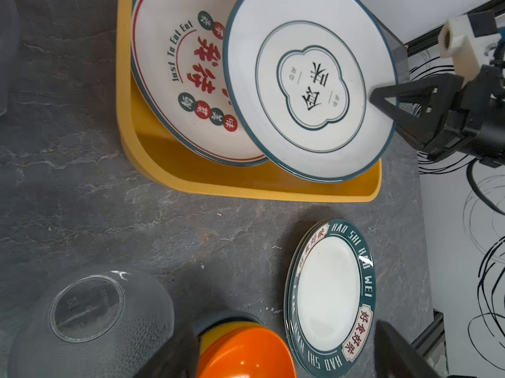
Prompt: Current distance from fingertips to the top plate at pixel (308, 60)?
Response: About 24.9 centimeters

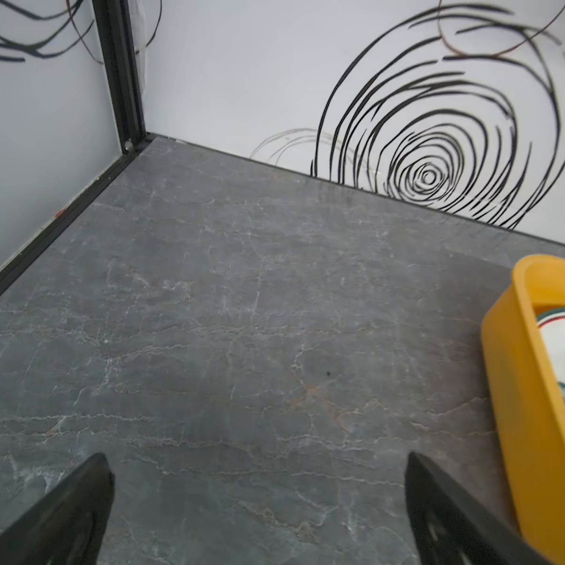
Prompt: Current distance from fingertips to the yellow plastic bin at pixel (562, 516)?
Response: About 18.2 centimeters

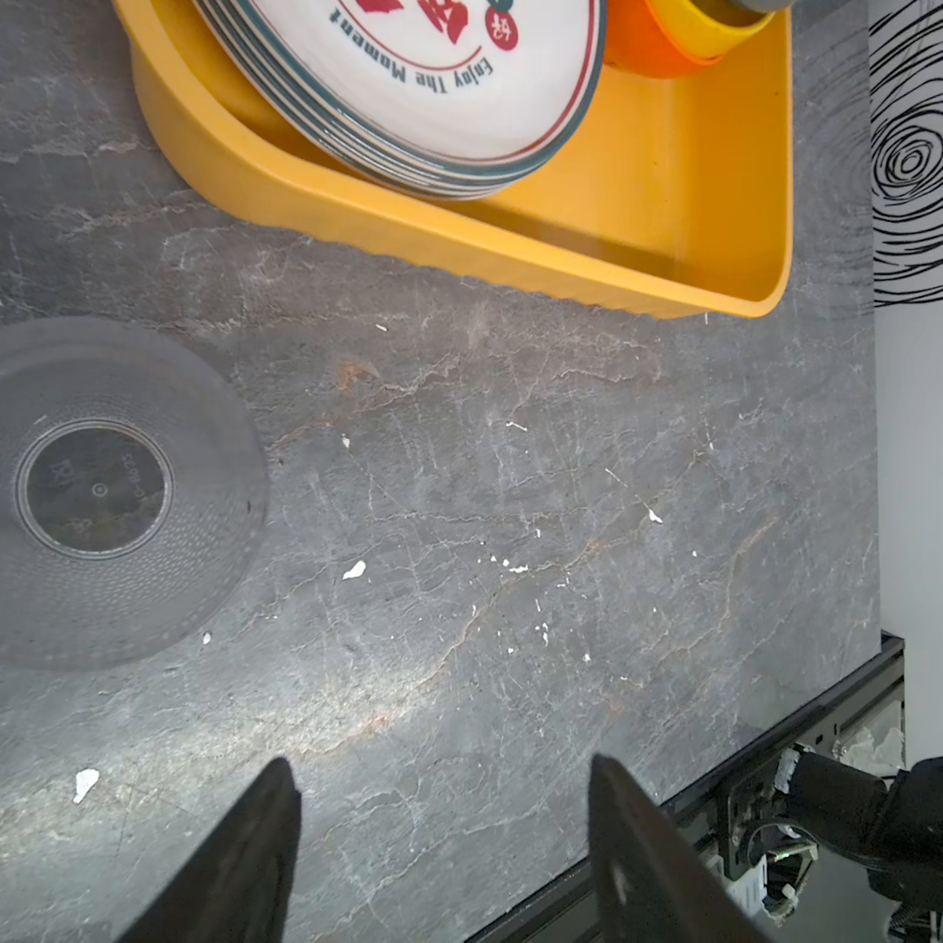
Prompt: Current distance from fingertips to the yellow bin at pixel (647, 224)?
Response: About 35.5 centimeters

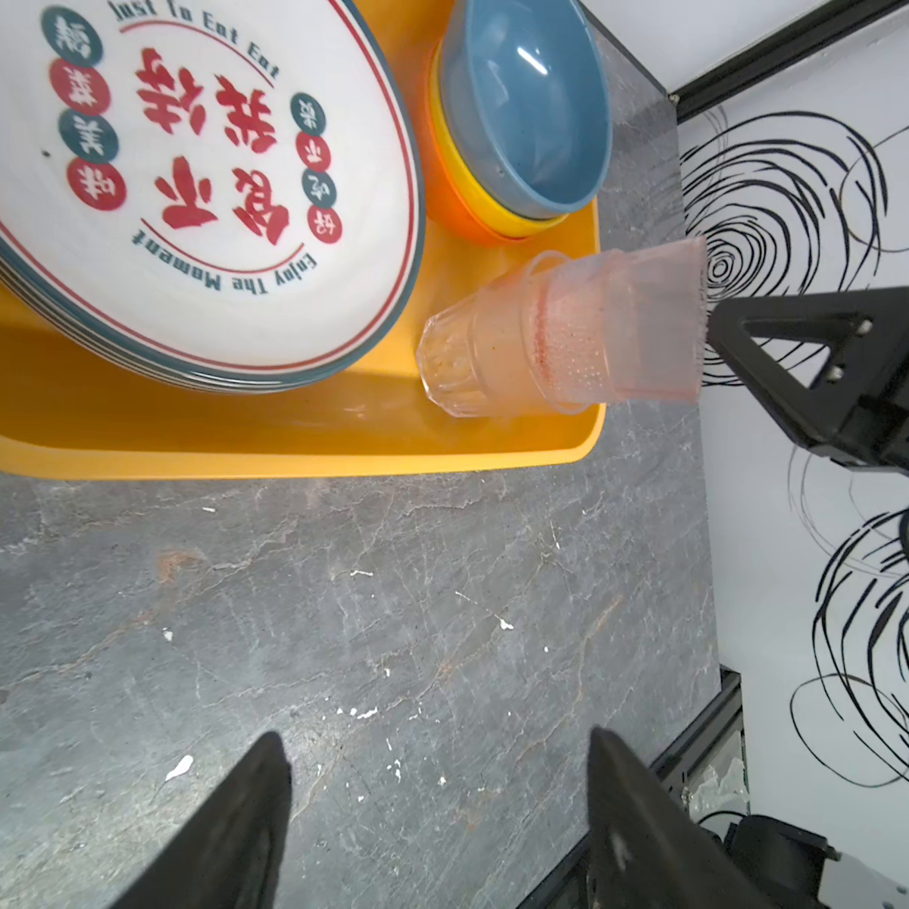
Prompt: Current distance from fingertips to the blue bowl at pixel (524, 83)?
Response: About 33.4 centimeters

